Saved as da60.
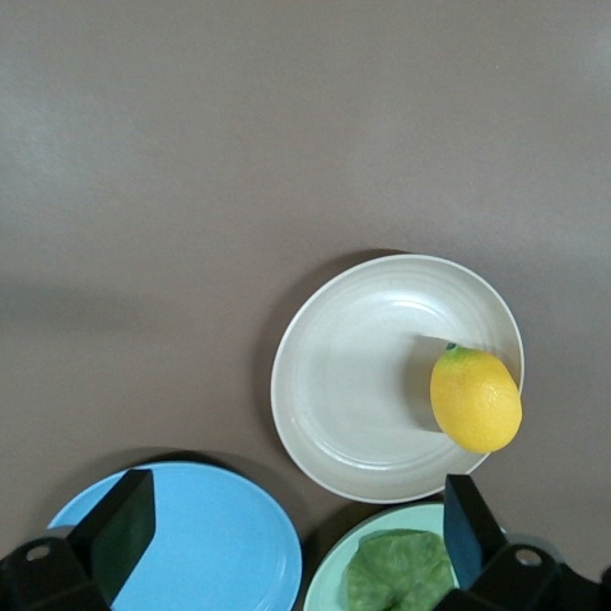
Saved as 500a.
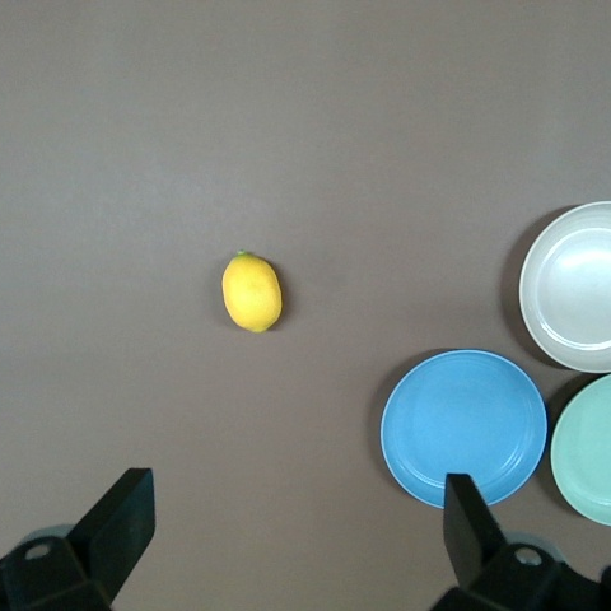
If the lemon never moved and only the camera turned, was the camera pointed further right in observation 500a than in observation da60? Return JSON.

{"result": "yes"}

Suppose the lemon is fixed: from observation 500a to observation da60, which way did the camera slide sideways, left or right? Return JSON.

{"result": "left"}

